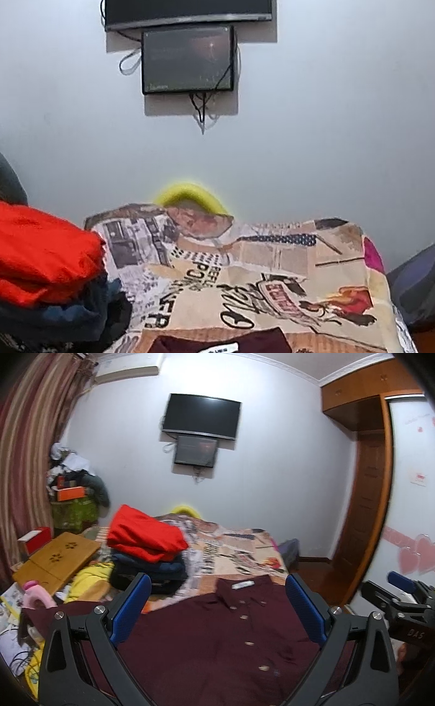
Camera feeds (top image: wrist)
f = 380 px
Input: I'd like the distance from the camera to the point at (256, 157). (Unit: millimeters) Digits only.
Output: 1693
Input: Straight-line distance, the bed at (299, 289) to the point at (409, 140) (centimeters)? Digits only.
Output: 115.8
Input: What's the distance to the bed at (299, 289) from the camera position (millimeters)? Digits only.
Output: 793
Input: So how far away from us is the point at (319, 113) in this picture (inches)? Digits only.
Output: 64.2
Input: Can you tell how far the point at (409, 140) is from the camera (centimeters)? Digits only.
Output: 160.8
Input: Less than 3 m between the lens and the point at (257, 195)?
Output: yes
